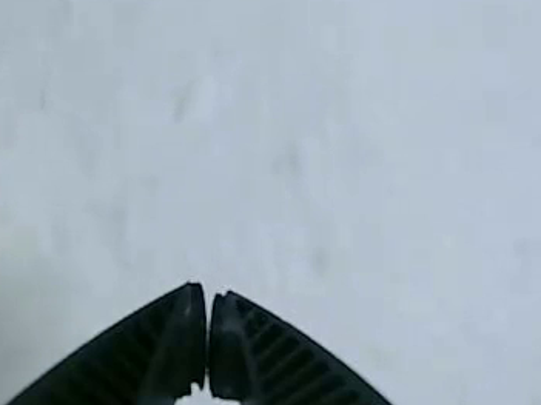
the depth at pixel (x=456, y=253)? No need to be exact. Spell it out.

nine inches

I'm wondering how far pixel (x=456, y=253) is from pixel (x=219, y=79). No need to be exact. Spell it out.

four inches

Seen from the camera, which is farther off, pixel (x=517, y=94) or pixel (x=236, y=347)?

pixel (x=517, y=94)

Give an estimate of the distance between pixel (x=207, y=271) and pixel (x=236, y=347). No need to be exact. Spell it out.

four inches

What's the camera's distance to pixel (x=207, y=271)? No need to be exact. Spell it out.

nine inches

